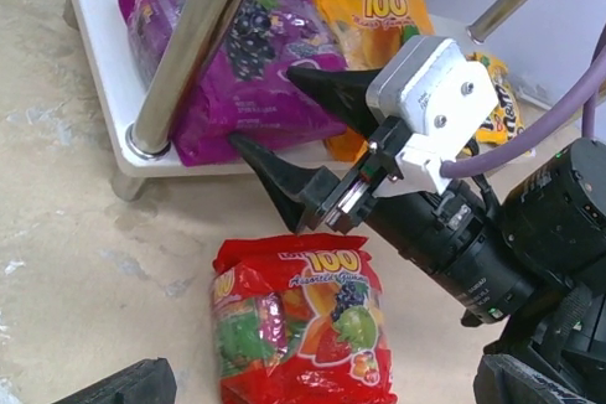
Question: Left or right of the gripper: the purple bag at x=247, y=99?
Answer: left

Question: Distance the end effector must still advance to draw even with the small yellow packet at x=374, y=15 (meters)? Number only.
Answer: 0.408

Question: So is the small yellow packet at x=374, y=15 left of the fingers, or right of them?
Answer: right

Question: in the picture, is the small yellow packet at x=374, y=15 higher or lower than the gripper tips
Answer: higher

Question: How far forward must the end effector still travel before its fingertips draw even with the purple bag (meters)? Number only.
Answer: 0.245

